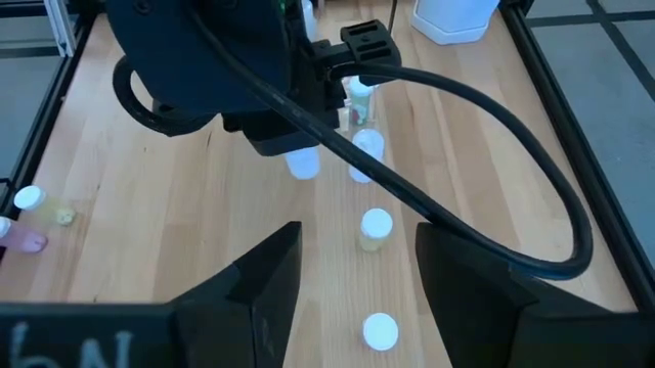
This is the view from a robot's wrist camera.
The left/right gap between the gripper fingers and the pink bottle measures 35.4cm to the left.
To line the gripper up with the pink bottle in its own frame, it must move 13.6cm down.
